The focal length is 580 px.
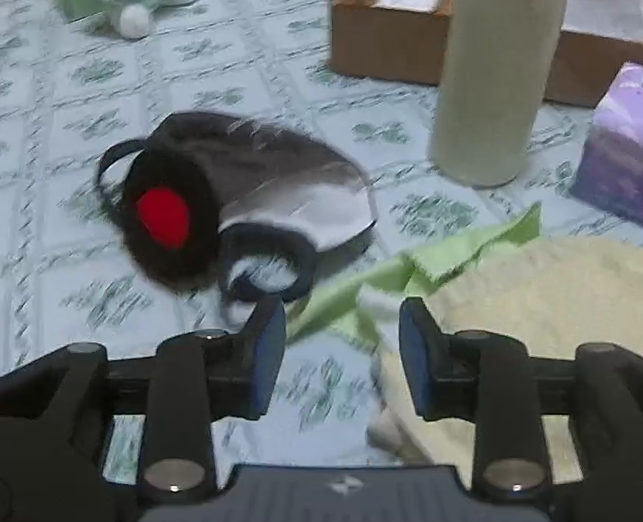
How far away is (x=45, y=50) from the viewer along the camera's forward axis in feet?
1.614

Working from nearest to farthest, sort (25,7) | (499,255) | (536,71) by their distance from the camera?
(499,255) → (536,71) → (25,7)

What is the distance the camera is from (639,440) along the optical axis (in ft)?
0.212

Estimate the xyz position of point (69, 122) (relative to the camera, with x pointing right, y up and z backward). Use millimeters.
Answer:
(-199, 103, -414)

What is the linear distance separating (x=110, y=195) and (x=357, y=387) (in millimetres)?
205

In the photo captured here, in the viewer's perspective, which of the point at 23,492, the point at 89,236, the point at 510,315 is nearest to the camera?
the point at 23,492

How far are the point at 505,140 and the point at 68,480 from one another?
13.06 inches

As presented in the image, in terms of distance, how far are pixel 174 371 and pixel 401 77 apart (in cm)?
38.9

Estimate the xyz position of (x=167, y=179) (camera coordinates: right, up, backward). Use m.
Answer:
(-0.087, 0.044, -0.316)

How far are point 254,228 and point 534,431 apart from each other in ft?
0.811

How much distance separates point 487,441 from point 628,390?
0.084 feet

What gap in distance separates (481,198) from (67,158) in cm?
28.8

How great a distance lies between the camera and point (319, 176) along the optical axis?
32.7 centimetres

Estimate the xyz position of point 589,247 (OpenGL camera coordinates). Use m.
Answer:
(0.136, 0.003, -0.273)

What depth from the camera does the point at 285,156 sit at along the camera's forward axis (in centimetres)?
33.0

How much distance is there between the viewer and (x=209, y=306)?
0.306 metres

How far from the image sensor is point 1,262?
1.054 ft

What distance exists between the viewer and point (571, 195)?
354 millimetres

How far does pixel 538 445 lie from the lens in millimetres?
70

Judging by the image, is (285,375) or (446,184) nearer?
(285,375)

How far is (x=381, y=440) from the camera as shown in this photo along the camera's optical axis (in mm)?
251

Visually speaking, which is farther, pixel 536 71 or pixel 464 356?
pixel 536 71

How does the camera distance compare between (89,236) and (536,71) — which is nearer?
(536,71)
